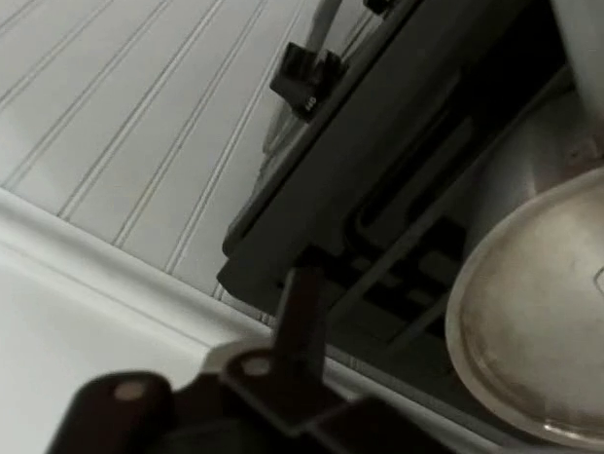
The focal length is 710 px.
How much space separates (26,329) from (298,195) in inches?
8.12

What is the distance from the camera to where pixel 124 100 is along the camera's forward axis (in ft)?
2.229

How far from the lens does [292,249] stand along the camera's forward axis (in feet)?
1.435

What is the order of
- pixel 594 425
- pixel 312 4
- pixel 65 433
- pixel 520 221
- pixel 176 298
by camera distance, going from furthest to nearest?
1. pixel 312 4
2. pixel 176 298
3. pixel 594 425
4. pixel 520 221
5. pixel 65 433

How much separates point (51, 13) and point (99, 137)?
0.160 m

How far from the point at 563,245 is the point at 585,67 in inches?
2.95

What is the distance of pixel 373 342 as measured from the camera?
48.0 centimetres

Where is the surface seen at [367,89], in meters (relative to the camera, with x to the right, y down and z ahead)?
(0.033, -0.070, 0.360)

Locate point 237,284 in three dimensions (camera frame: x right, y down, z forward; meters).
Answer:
(-0.040, 0.037, 0.466)

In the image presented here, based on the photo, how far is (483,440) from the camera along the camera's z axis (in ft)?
1.993

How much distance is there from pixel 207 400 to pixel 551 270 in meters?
0.204

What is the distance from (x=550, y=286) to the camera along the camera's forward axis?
0.289 meters

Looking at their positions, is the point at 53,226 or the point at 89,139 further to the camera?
the point at 89,139

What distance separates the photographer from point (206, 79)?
0.769 m

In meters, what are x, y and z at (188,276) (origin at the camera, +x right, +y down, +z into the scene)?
(-0.088, 0.039, 0.580)

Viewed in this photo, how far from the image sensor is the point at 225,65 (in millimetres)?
803

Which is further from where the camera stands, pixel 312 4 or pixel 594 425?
pixel 312 4

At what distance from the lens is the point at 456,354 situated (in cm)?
32.5

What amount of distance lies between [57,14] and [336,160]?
44.0 cm

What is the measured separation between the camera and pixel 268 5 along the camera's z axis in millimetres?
949

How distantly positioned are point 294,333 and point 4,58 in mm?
587

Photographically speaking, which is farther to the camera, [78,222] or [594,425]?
[78,222]

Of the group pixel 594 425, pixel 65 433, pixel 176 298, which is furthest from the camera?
pixel 176 298
